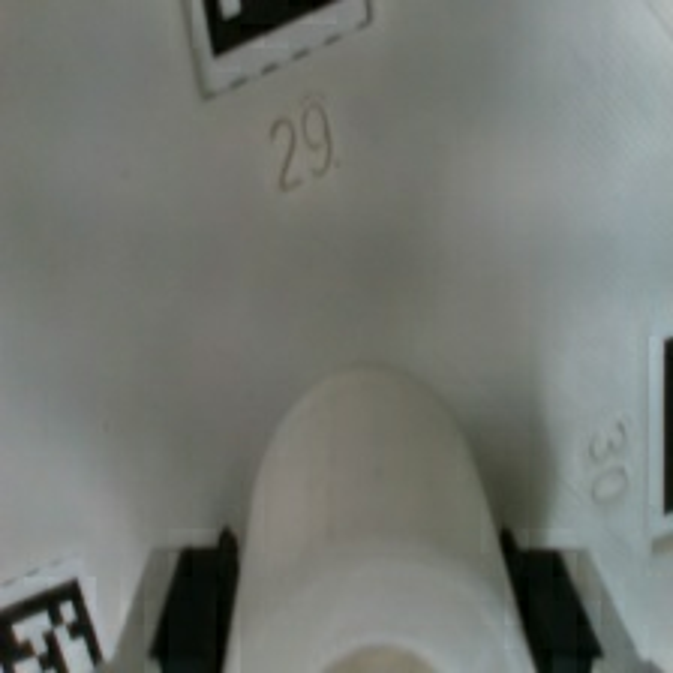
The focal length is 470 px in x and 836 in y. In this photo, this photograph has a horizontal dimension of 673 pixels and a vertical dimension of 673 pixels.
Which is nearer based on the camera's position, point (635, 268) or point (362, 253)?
point (362, 253)

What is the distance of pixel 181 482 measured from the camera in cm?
9.0

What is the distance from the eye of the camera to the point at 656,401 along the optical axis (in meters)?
0.112

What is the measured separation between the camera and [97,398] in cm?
8.7

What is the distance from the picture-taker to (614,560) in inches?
4.21

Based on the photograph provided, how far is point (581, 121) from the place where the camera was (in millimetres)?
98

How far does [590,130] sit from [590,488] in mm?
43

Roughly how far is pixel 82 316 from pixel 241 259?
0.114 feet

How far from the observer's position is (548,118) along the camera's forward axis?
9.8 centimetres

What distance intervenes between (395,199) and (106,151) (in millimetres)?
59

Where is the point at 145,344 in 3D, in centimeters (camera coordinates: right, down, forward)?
(-3.6, 0.1, 8.8)

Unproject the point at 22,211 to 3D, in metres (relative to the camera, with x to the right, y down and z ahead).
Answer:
(-0.066, -0.014, 0.098)

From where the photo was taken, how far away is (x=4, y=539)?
9.5cm

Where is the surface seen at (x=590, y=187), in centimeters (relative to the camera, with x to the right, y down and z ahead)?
(5.3, -1.7, 10.1)

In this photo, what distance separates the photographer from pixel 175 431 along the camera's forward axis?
88 millimetres

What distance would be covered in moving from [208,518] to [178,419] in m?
0.013

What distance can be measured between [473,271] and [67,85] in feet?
0.264

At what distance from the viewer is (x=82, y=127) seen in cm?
9.5

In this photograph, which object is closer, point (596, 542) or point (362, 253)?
point (362, 253)

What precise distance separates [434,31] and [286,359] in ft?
0.152
